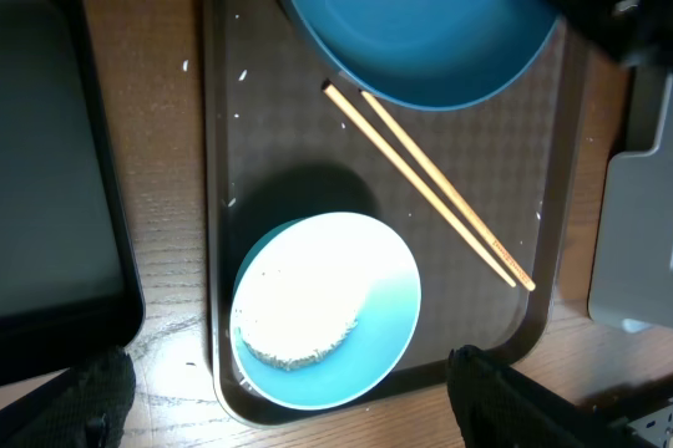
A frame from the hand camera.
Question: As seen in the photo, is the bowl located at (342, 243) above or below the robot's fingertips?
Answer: above

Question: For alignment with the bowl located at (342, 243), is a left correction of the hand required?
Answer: no

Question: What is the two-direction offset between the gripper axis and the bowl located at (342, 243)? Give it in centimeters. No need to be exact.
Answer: 4cm to the right, 6cm down

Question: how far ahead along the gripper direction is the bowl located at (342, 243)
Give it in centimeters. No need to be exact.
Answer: 16cm

